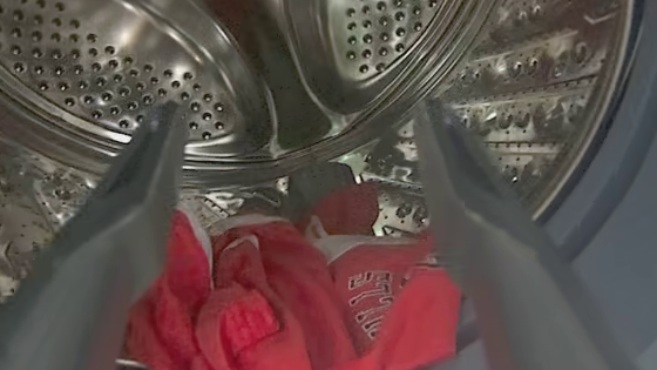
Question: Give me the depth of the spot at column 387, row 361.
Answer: 256 mm

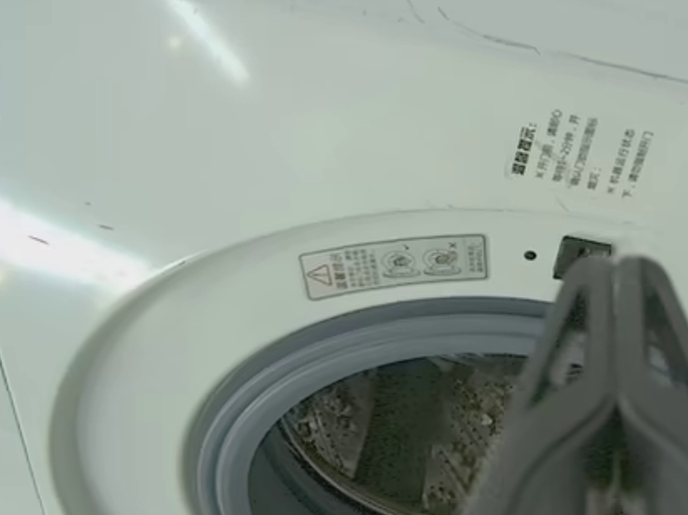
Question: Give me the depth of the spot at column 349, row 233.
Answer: 361 mm

